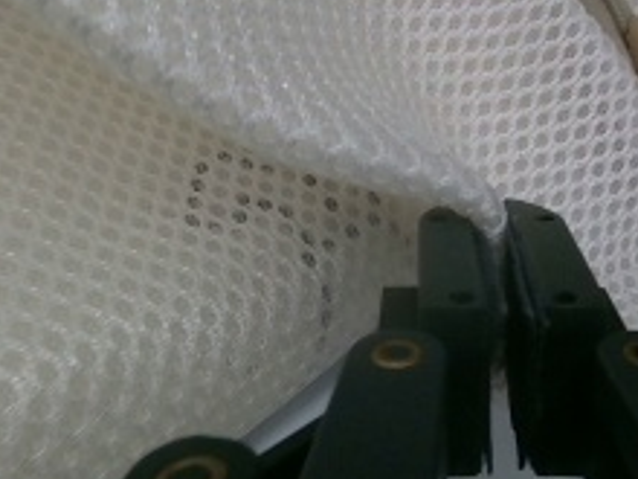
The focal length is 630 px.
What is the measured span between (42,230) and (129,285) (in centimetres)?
1.8

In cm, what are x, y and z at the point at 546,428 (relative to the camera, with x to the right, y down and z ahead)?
(2.8, 2.3, 7.5)

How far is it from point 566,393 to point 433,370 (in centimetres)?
1.9

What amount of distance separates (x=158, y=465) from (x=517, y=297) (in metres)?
0.047

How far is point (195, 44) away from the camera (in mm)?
95

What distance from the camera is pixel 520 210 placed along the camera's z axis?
10.2 centimetres

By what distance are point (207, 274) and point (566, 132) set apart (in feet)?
0.262

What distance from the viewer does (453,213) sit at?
0.101m

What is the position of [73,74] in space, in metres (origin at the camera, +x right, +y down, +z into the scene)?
(-0.050, -0.035, 0.140)

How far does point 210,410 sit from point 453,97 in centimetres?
7.5

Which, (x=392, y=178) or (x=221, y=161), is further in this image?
(x=221, y=161)

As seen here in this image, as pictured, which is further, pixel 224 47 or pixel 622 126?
pixel 622 126

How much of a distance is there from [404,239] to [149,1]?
66mm

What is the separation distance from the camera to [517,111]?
128 millimetres

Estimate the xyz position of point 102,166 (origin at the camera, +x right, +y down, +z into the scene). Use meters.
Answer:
(-0.042, -0.014, 0.132)

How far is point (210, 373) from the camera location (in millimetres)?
114

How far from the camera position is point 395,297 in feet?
0.300

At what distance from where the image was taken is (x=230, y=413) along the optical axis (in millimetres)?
114

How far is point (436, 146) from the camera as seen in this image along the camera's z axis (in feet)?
0.365

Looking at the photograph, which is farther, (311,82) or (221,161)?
(221,161)

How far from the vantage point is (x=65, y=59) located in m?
0.141
